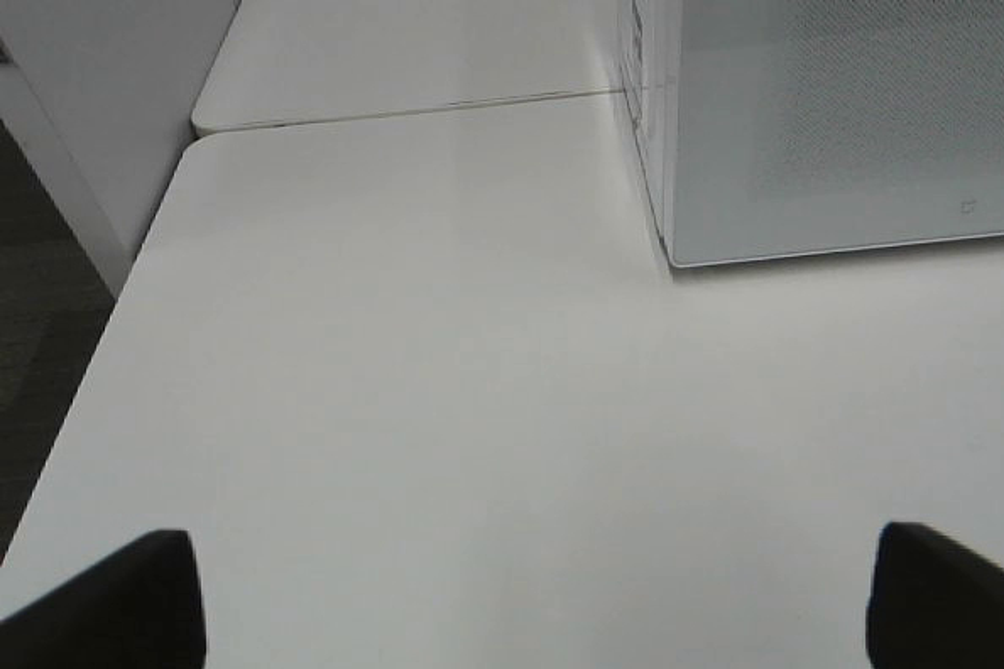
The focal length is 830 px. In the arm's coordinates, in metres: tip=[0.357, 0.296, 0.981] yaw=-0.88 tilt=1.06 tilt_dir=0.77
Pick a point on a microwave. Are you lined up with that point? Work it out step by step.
Microwave: at (862, 127)
Going straight down, the gripper lands: below the image
Error right in the image ≈ 0.157 m
Error up in the image ≈ 0.331 m
Image right, in the arm's axes = (cos(yaw), sin(yaw)) = (cos(-0.88), sin(-0.88)) = (0.637, -0.771)
Image up, in the arm's axes = (-sin(yaw), cos(yaw)) = (0.771, 0.637)
Move = error right · image right + error up · image up = 0.157 · (0.637, -0.771) + 0.331 · (0.771, 0.637) = (0.355, 0.090) m
Target = tip + move = (0.357, 0.296) + (0.355, 0.090) = (0.712, 0.386) m
Length of the move = √(0.355² + 0.090²) = 0.366 m
Lined up (within 0.02 m)? 0.366 ≥ 0.02, so no
